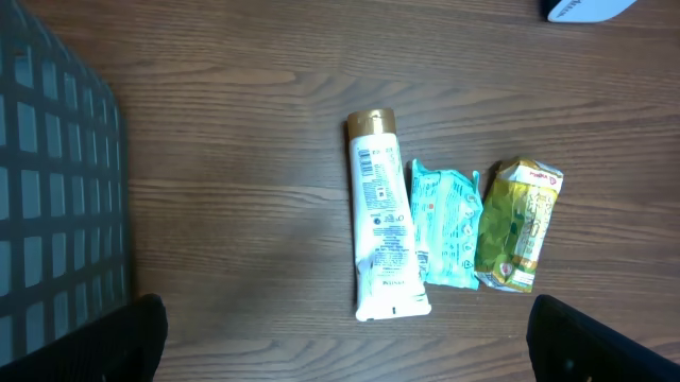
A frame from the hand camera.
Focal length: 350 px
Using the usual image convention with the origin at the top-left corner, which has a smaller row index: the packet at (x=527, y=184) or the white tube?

the packet

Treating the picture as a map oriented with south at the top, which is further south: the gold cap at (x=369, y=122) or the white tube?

the gold cap

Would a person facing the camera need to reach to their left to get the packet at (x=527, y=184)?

yes

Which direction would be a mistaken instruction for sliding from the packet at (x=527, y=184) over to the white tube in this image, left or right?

right

